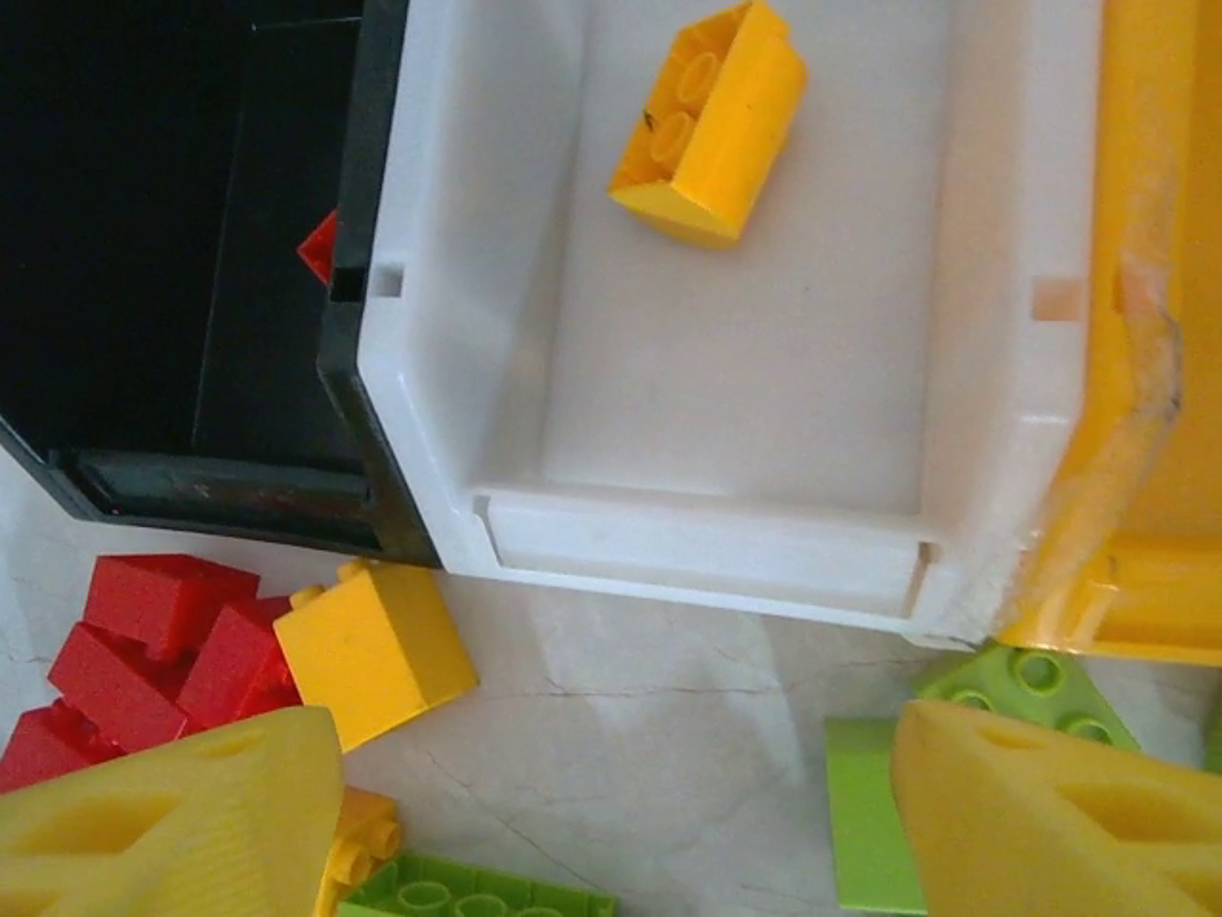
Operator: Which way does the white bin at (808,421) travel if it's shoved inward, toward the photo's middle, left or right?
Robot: left
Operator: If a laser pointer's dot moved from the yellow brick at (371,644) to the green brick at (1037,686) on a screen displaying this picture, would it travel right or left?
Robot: right
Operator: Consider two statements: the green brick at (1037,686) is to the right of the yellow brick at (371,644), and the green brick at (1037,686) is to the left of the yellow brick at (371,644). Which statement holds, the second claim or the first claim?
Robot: the first claim
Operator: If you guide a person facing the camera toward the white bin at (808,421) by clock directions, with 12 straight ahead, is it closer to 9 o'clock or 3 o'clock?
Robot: 9 o'clock
